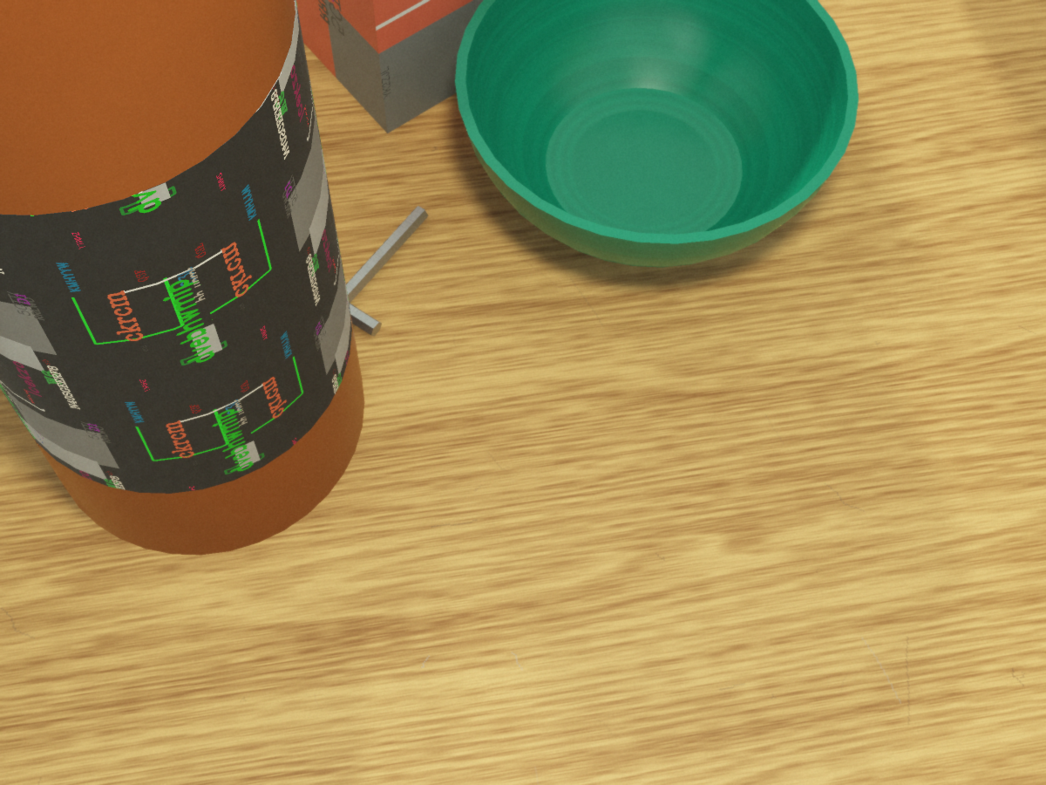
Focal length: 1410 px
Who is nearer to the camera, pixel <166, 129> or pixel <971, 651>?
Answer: pixel <166, 129>
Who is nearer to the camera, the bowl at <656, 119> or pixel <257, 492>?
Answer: pixel <257, 492>
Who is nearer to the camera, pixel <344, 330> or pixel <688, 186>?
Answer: pixel <344, 330>
